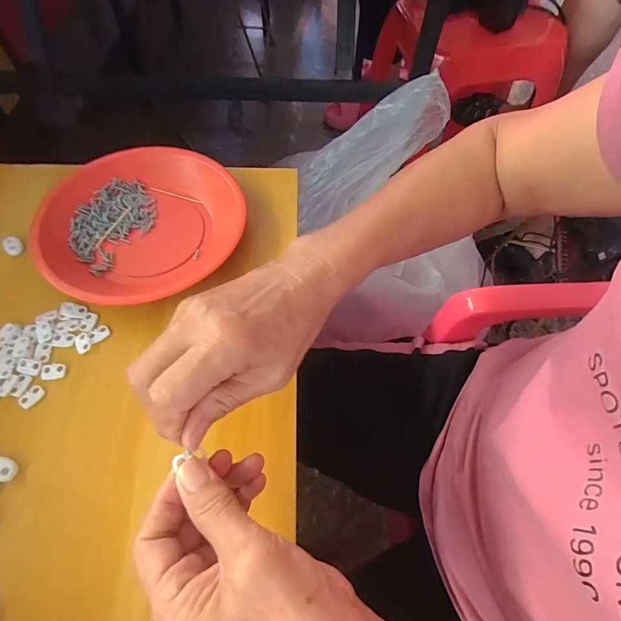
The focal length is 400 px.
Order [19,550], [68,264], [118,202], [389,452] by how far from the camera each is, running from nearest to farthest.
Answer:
1. [19,550]
2. [68,264]
3. [118,202]
4. [389,452]

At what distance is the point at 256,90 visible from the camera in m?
0.668

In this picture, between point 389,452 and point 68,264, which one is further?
point 389,452

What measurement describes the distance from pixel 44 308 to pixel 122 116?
1029 mm

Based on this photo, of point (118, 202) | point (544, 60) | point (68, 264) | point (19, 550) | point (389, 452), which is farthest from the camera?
point (544, 60)

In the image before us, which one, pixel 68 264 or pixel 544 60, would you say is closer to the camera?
pixel 68 264

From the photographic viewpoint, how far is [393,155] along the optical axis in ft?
1.818

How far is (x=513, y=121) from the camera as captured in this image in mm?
318

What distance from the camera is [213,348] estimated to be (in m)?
0.205

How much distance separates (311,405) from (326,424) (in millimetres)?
29

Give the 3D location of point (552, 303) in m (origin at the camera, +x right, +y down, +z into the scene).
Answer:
(0.260, -0.008, 0.431)

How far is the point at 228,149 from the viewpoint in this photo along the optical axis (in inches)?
53.05

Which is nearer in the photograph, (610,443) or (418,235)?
(610,443)

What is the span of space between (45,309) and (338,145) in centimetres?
41.2

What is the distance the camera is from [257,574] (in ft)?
0.584

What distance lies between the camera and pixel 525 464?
259 mm

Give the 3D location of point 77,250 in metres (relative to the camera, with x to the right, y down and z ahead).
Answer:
(-0.228, -0.058, 0.391)

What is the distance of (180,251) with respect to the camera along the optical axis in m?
0.399

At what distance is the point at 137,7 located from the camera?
1.189m

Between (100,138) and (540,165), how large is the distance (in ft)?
4.109

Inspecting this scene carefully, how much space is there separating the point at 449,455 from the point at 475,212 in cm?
22.0

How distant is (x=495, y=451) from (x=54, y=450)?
32.8 centimetres

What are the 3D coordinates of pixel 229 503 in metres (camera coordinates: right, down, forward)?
(-0.041, 0.098, 0.204)
